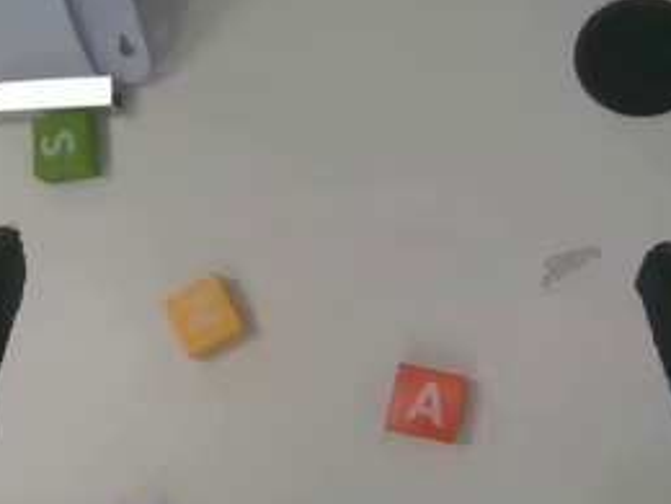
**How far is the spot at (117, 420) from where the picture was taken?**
39.3 centimeters.

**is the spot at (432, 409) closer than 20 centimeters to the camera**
No.

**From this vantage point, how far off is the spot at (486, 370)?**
38.2 centimeters.

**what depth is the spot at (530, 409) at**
37.6 centimeters.

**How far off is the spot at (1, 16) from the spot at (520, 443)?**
30.9 centimeters.

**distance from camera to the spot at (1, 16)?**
38.9 centimeters.

